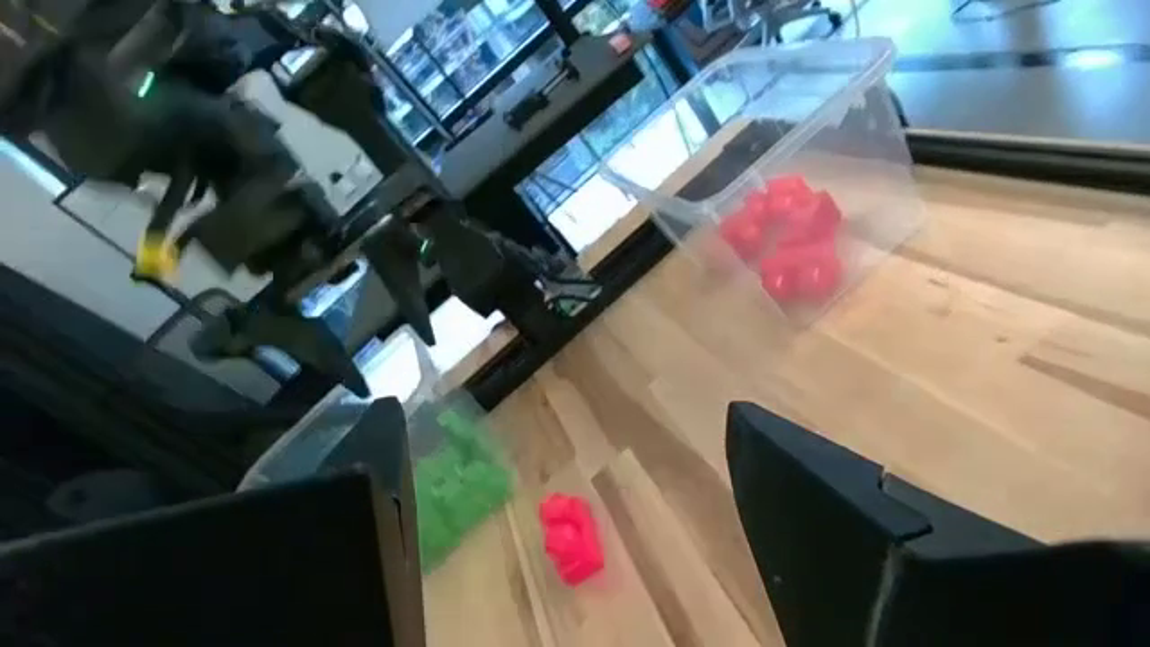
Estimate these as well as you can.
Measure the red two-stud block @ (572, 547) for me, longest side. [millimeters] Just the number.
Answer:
65
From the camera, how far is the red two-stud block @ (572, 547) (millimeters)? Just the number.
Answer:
420
